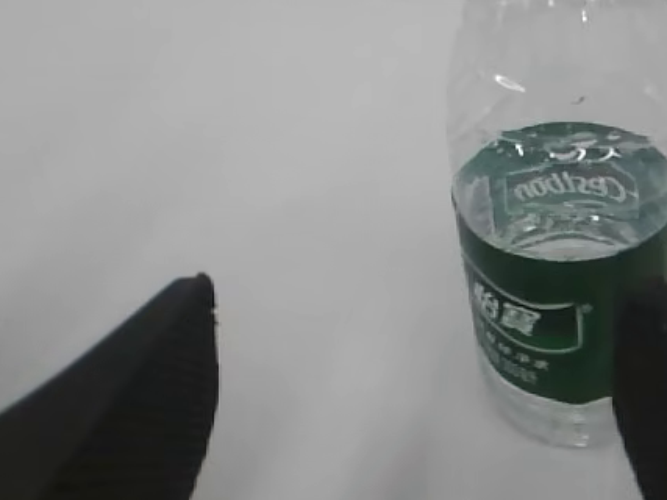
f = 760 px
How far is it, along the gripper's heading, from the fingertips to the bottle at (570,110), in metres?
0.055 metres or so.
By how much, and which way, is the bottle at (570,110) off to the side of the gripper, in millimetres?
That's 36 millimetres right.
